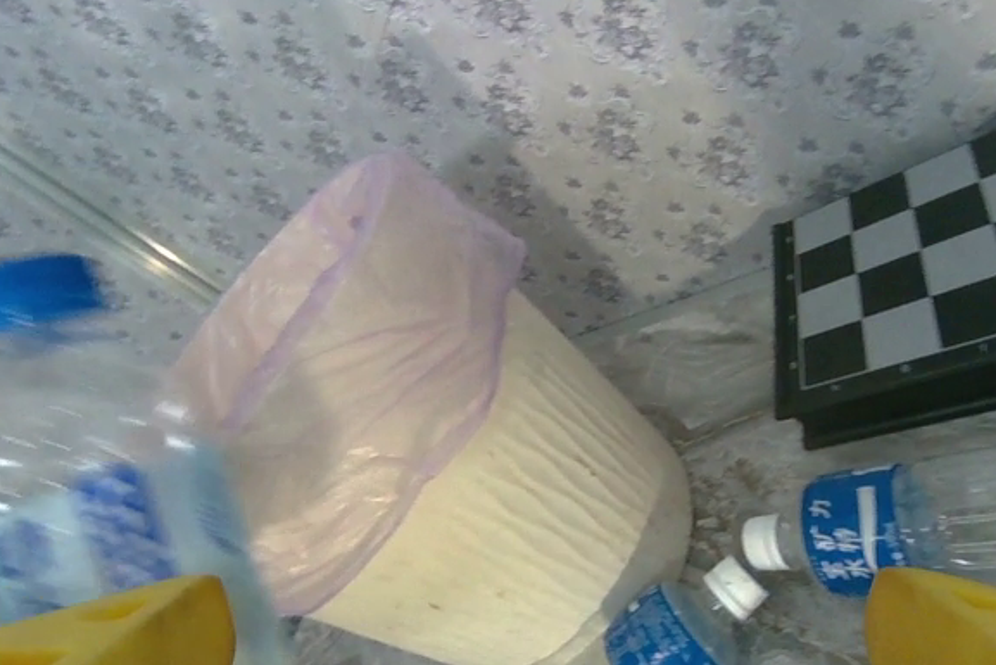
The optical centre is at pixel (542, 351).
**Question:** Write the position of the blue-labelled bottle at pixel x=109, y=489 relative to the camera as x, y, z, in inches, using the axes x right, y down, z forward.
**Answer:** -4.5, 1.4, 7.0

